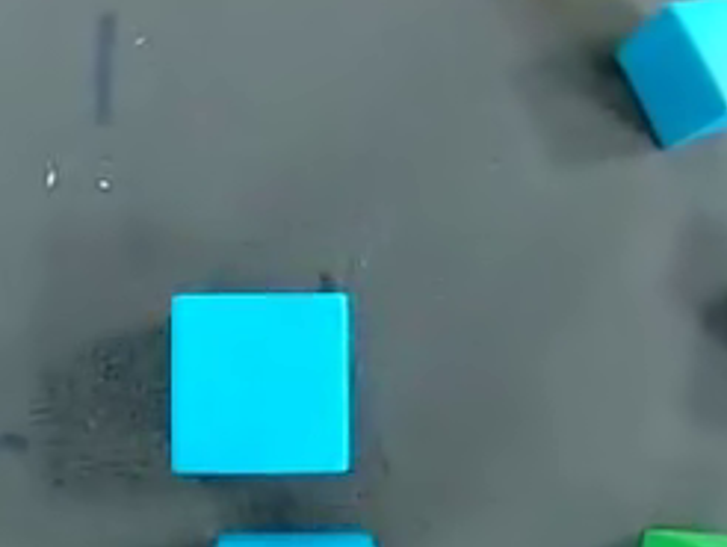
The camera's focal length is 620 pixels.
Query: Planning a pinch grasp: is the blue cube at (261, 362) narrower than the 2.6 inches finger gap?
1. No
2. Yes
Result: 2.
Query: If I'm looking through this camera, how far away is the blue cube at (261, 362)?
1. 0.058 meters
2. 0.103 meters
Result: 2.
